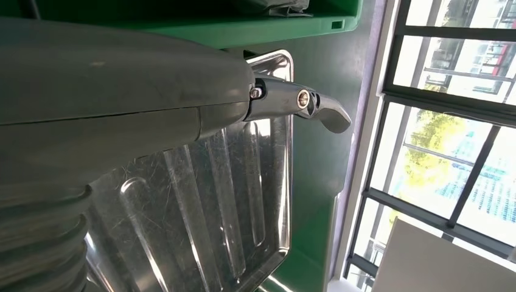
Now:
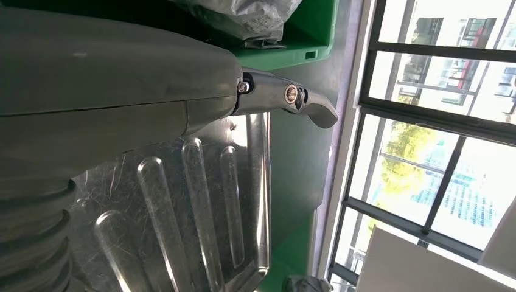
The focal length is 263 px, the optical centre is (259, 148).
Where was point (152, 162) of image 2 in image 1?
hidden
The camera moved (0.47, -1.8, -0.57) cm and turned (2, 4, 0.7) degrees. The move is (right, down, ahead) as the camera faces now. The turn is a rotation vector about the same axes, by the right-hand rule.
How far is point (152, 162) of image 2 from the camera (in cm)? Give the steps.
In image 1: hidden, so can't triangulate
Depth ≈ 23.1 cm
